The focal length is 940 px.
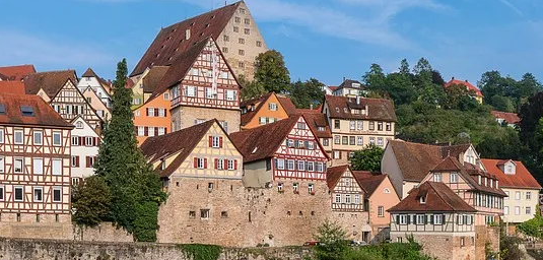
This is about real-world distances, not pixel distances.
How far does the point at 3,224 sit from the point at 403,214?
24.3 meters

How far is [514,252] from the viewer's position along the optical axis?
73.5 metres

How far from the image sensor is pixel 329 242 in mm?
51847

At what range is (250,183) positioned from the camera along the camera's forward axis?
64711mm

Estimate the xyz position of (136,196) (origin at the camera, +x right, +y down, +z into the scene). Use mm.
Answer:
(-7853, 3878, 55845)

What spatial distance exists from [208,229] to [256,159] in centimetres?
692

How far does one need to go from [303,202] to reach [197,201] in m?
7.79

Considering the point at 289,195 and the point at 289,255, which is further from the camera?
the point at 289,195

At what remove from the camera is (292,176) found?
62805mm

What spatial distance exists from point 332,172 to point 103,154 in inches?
731

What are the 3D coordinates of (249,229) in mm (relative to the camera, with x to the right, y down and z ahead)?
(-1405, 6335, 60551)

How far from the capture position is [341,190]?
65729 millimetres

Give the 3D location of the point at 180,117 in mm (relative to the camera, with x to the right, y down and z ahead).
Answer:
(-7101, -1002, 74120)

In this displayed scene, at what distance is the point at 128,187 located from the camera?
55.5m

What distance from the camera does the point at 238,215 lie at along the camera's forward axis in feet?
198

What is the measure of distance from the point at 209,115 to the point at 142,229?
20232mm

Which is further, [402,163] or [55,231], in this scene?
[402,163]

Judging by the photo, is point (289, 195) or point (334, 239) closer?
point (334, 239)

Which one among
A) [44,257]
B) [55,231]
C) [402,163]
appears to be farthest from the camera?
[402,163]

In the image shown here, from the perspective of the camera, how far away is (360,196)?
2620 inches

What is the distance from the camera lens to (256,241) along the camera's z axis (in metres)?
60.6

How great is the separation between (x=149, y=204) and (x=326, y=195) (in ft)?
43.0

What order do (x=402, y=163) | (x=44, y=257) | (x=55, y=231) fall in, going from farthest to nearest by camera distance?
(x=402, y=163)
(x=55, y=231)
(x=44, y=257)
